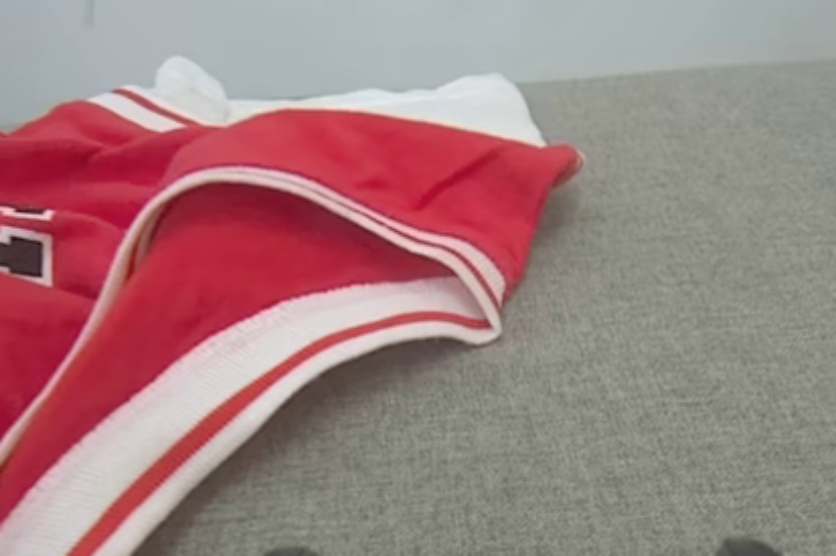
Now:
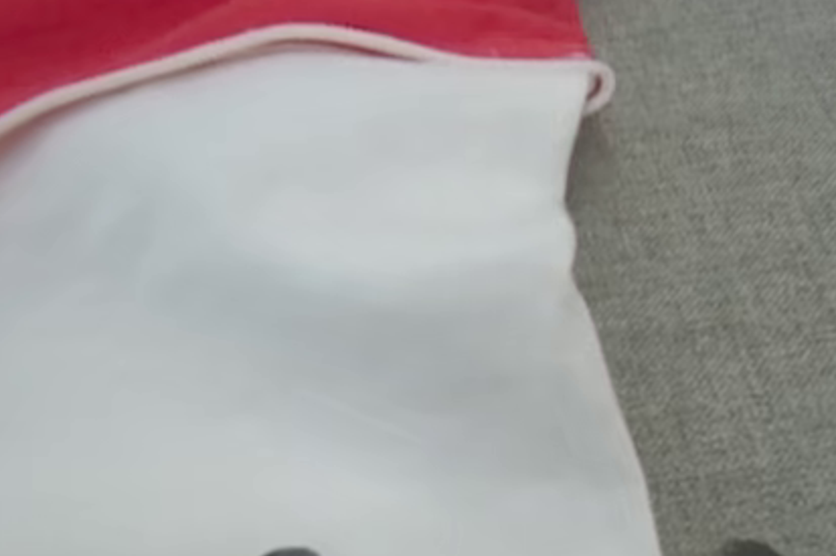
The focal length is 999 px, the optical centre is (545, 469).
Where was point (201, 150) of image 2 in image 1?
out of view
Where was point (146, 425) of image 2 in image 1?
out of view
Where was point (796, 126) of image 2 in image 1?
out of view
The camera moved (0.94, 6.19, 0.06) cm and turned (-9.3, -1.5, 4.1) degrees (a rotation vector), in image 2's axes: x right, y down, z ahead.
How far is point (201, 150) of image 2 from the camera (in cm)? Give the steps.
Same point in image 1: out of view, so can't triangulate
Depth by eye ≈ 13.0 cm
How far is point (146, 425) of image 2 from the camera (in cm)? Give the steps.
Same point in image 1: out of view, so can't triangulate
Depth by eye ≈ 12.5 cm
